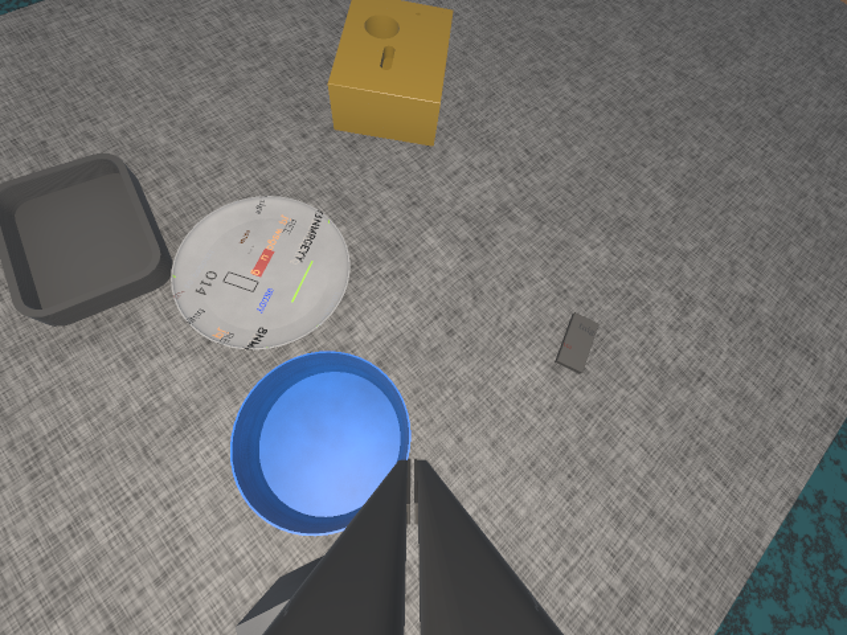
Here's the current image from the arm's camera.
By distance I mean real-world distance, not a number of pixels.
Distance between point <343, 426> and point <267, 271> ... 183 millimetres
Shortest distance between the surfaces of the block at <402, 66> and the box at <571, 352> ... 273 millimetres
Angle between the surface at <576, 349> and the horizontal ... 0°
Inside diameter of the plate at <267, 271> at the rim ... 176 millimetres
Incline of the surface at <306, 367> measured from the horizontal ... 85°
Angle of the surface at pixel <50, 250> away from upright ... 90°
